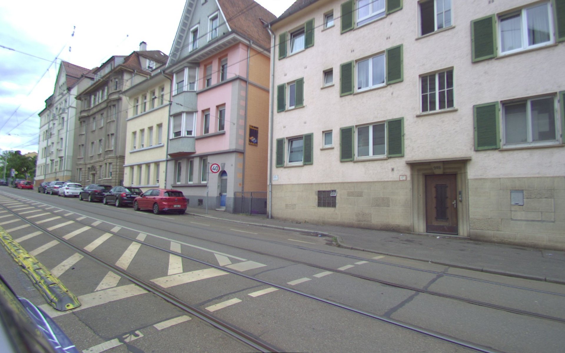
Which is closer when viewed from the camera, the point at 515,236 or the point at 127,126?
the point at 515,236

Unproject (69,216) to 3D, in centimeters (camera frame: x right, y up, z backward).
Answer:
(-1155, -218, -1620)

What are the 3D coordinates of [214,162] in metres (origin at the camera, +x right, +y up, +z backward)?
(-4.28, 0.83, -19.57)

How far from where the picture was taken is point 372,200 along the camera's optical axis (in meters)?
12.0

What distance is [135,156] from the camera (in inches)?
1101

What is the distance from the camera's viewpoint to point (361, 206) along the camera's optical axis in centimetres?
1231

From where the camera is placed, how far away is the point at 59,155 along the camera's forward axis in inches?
1832

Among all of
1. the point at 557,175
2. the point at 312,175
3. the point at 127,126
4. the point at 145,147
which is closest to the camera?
the point at 557,175

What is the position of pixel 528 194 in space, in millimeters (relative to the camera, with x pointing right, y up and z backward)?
(7473, -537, -8782)

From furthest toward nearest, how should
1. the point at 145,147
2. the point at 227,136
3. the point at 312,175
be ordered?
1. the point at 145,147
2. the point at 227,136
3. the point at 312,175

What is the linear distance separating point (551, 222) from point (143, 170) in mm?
27120

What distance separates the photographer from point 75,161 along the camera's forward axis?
46.0m

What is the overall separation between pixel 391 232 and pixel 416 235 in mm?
917

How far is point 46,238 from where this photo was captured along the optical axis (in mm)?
9066

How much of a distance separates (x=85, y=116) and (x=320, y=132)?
39.7 m

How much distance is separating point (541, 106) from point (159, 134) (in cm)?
2492

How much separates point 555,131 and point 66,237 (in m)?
15.2

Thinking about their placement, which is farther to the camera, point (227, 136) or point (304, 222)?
point (227, 136)

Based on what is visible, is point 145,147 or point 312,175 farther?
point 145,147

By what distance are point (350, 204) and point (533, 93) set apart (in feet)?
22.9

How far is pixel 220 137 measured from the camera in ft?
63.0

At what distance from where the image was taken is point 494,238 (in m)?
9.21

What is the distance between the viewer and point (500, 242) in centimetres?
914
